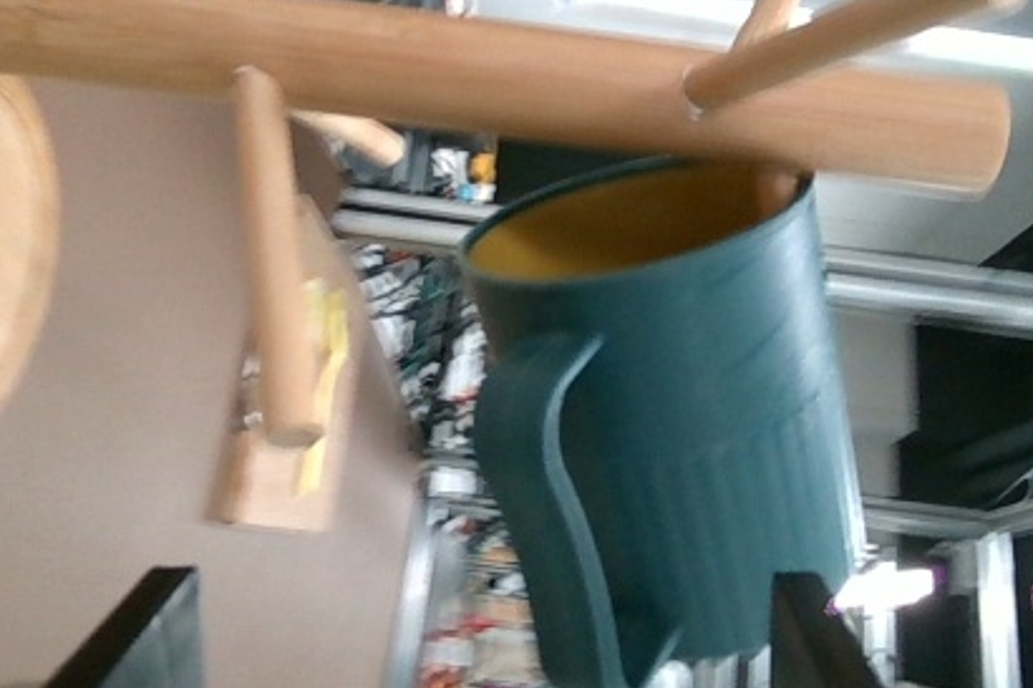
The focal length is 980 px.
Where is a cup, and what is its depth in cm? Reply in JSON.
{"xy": [681, 389], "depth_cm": 19.6}
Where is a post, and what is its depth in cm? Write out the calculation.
Location: (369, 61)
Edge pixels: (363, 115), (377, 5)
Size in the image = √((377 − 363)² + (115 − 5)²) = 111 px
Real size ≈ 2.3 cm
Distance = focal length × real size / size in the image = 980 × 2.3 / 111 = 20.3 cm
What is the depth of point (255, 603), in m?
0.797
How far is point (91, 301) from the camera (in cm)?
43.3
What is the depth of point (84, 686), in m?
0.115
